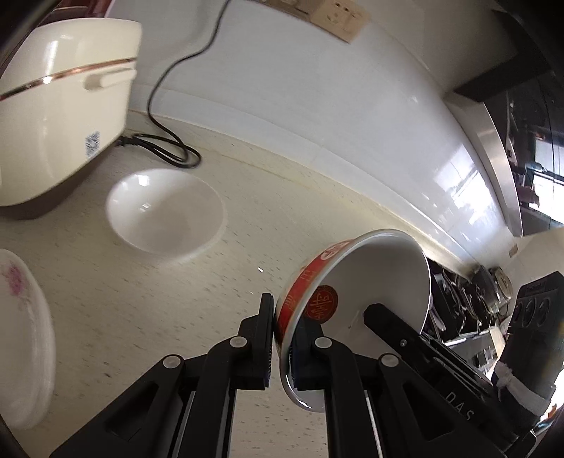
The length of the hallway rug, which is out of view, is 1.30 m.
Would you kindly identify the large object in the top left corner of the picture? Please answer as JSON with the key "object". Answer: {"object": "cream-coloured kitchen appliance, possibly a rice cooker"}
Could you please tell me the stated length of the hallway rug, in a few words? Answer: It is 1.30 m.
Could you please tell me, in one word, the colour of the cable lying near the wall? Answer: Black
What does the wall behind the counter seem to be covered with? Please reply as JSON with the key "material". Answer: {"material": "glossy tiles"}
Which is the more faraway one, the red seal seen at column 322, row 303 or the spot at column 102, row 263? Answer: The spot at column 102, row 263
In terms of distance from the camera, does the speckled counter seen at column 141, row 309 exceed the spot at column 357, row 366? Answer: Yes
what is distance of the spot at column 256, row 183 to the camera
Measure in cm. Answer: 37.8 cm
